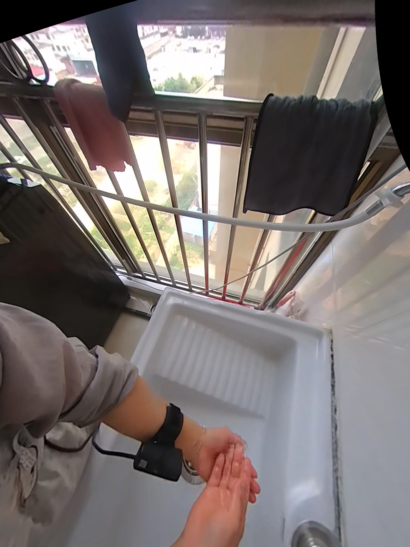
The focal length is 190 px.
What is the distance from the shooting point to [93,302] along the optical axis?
141.0 cm

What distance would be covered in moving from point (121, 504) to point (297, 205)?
88.6cm

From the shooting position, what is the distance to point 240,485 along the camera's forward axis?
0.995 ft

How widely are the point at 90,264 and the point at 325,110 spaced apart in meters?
1.392

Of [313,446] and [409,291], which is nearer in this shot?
[313,446]

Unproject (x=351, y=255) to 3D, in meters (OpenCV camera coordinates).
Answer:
(0.518, -0.063, 0.673)

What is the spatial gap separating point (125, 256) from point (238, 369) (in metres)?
1.083

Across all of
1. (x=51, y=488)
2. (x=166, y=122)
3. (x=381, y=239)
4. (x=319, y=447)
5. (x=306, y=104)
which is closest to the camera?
(x=51, y=488)

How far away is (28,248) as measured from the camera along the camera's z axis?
1.136 meters

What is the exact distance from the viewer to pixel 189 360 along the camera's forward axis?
59.2cm

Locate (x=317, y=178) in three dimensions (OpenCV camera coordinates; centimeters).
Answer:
(27.3, -23.0, 46.3)

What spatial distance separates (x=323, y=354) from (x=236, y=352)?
0.812 ft

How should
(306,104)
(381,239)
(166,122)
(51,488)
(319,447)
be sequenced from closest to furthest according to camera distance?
(51,488), (306,104), (319,447), (166,122), (381,239)

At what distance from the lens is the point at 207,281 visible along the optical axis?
110.9 centimetres

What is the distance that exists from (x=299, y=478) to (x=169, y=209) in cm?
67.4

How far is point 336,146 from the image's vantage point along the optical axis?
1.323 ft

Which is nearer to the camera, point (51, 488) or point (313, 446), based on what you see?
point (51, 488)

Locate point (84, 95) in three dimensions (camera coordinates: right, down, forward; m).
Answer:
(-0.309, -0.457, 0.488)

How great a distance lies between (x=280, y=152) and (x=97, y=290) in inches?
55.76

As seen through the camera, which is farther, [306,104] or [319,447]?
[319,447]

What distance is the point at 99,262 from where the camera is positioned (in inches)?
51.18

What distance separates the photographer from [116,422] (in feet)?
0.994

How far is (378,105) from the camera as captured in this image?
0.342m
